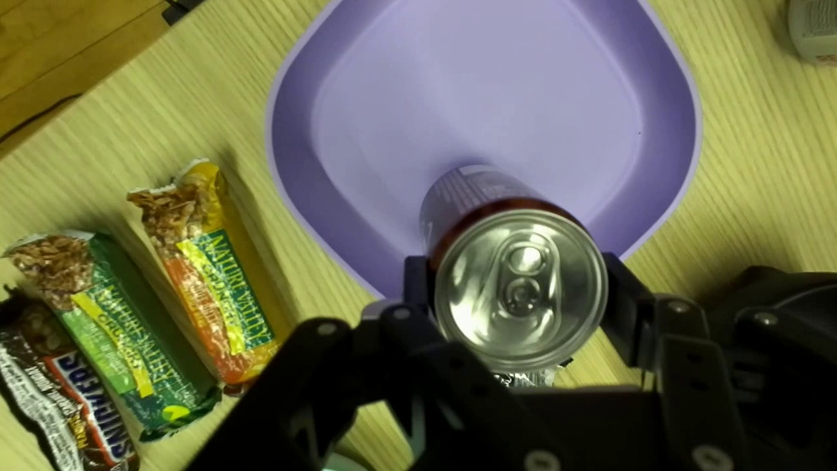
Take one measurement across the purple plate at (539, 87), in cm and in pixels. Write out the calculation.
Actual size: about 20.4 cm
Opposite edges: (267, 148), (698, 148)
Apparent size = 698 - 267 = 431 px
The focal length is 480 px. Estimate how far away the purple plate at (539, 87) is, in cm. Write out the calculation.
Distance from the camera = focal length * actual size / apparent size = 480 * 20.4 / 431 = 22.7 cm
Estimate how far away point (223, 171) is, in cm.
25.4
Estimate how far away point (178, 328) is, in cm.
27.7
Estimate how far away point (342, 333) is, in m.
0.11
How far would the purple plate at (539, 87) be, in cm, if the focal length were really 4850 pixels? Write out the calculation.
Distance from the camera = focal length * actual size / apparent size = 4850 * 20.4 / 431 = 229.6 cm
